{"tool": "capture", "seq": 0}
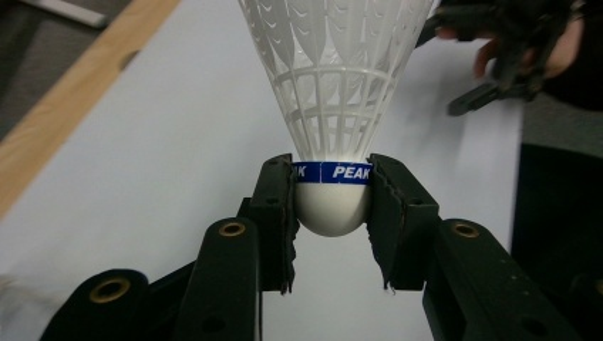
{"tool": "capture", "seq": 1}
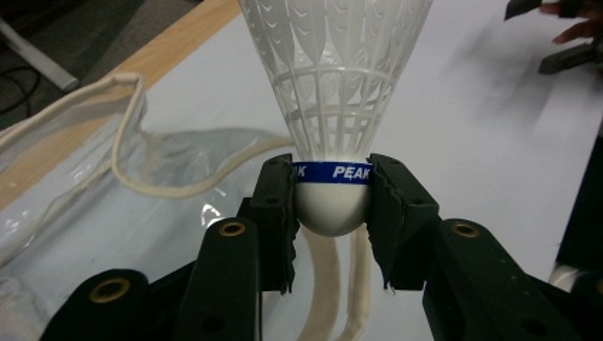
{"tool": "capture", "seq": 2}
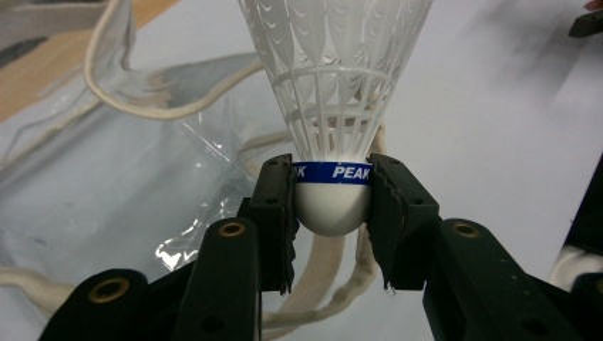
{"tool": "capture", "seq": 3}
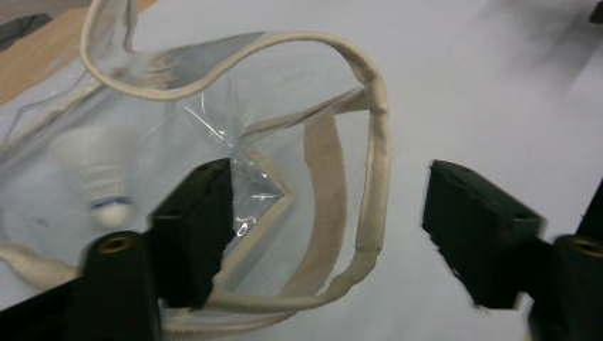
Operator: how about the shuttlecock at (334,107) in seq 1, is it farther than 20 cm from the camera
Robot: nope
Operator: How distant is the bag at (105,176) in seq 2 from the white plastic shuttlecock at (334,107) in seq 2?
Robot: 27.6 cm
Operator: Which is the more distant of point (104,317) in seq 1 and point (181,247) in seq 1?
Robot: point (181,247) in seq 1
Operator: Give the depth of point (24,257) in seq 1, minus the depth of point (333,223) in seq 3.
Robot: 14.7 cm
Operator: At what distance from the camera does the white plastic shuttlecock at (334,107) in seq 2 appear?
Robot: 8.6 cm
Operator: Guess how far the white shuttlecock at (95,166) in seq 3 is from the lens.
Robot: 28.1 cm
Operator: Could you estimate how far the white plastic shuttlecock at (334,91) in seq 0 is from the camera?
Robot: 8.3 cm
